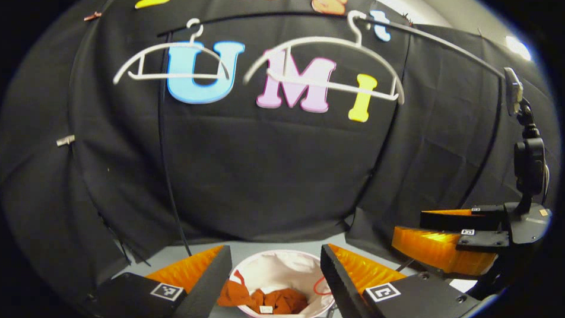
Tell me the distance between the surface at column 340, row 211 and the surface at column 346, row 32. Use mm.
Approx. 1249 mm

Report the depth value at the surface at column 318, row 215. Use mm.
Approx. 1190 mm

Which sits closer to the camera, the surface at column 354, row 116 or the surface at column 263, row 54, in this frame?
The surface at column 263, row 54

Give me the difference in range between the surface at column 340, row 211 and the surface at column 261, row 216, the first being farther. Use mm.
Approx. 166 mm

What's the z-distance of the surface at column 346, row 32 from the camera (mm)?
Approx. 708 mm

